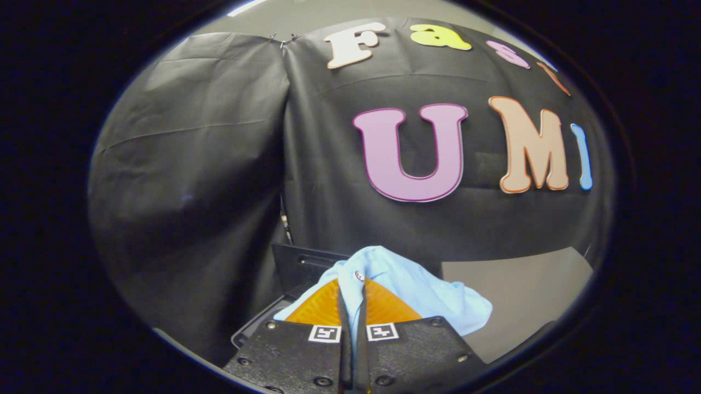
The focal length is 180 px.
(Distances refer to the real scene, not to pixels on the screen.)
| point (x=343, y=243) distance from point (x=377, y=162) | 12.6 inches |
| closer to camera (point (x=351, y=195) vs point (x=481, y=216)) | point (x=481, y=216) |
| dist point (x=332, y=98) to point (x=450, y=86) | 14.5 inches |
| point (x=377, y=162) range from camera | 19.3 inches |
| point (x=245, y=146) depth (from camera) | 16.7 inches |
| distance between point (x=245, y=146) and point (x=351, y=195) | 14.5 inches |
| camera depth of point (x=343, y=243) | 23.4 inches |
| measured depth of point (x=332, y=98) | 19.1 inches |
